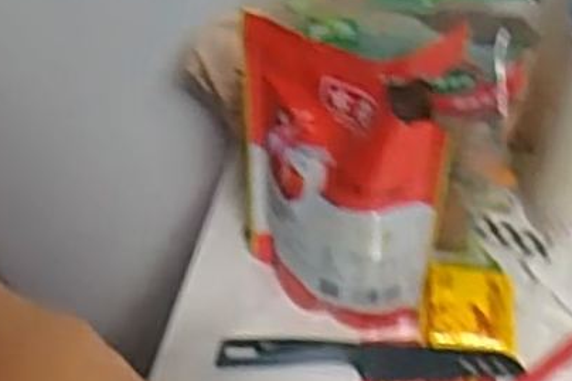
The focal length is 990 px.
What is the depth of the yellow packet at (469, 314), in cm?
68.2
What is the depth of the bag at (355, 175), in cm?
61.9
